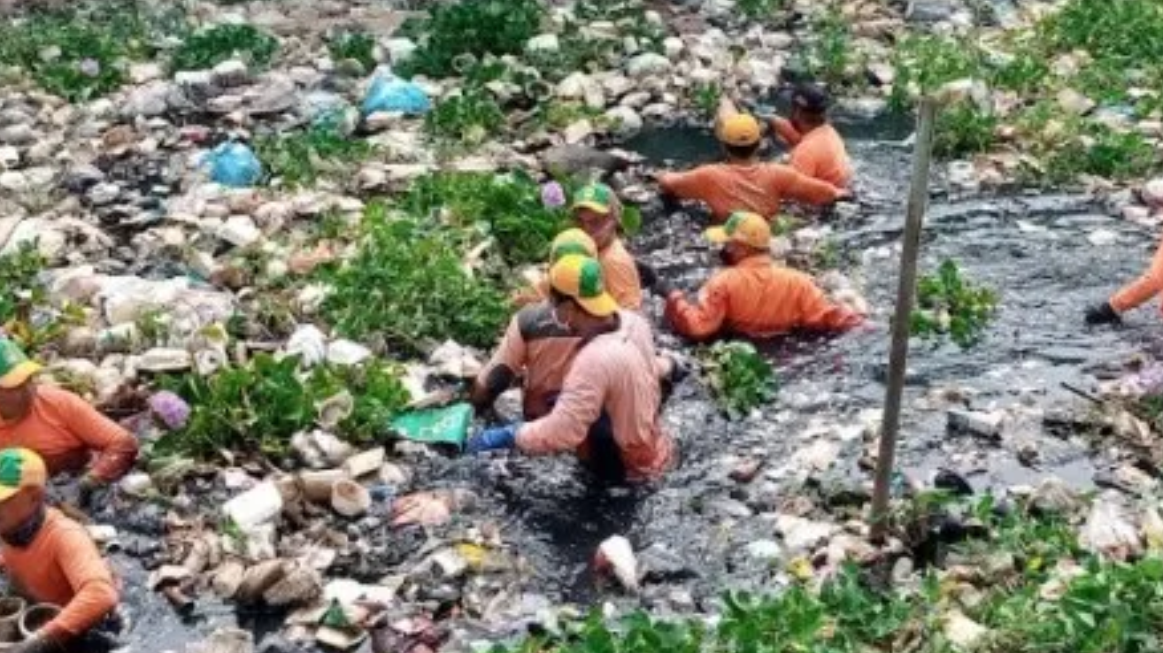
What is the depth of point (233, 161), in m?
8.16
